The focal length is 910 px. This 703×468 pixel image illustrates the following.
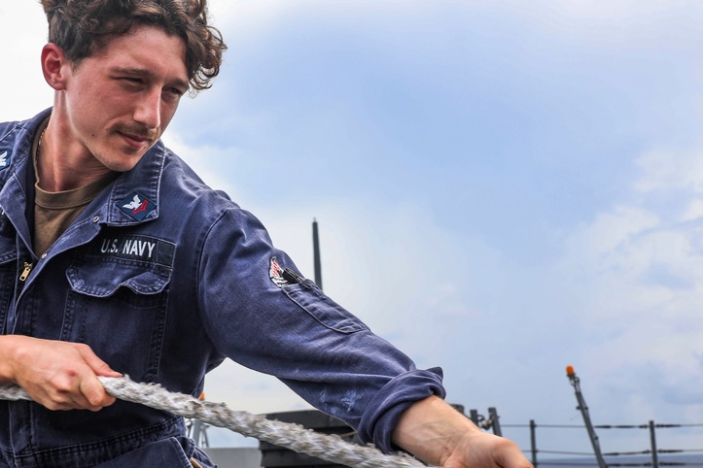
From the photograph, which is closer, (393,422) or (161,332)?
(393,422)

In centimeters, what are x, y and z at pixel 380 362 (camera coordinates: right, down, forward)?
(4, 19, 131)

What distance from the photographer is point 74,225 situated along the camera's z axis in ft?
5.38

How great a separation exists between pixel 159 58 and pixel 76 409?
2.04ft

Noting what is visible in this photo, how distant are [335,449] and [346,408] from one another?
100 millimetres

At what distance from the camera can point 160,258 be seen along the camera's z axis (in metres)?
1.61

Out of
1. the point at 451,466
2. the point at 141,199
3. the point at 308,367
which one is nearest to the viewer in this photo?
the point at 451,466

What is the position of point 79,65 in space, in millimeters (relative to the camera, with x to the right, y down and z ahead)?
(-486, -301, 1610)

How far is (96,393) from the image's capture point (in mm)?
1368

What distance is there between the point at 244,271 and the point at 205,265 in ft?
0.32

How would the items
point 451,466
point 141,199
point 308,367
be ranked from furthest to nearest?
point 141,199
point 308,367
point 451,466

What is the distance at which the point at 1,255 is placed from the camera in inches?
66.1

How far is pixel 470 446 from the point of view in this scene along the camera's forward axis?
1152mm

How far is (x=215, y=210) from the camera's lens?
1633 millimetres

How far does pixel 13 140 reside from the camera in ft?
6.10

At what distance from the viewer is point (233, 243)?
5.18ft

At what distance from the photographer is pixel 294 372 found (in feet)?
4.70

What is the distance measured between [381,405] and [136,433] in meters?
0.57

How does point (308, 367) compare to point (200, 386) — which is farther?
point (200, 386)

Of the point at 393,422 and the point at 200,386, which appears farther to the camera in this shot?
the point at 200,386

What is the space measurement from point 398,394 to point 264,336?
0.32 meters

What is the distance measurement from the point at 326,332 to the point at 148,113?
49cm

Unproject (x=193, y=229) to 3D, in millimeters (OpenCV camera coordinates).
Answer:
(-283, -8, 1617)
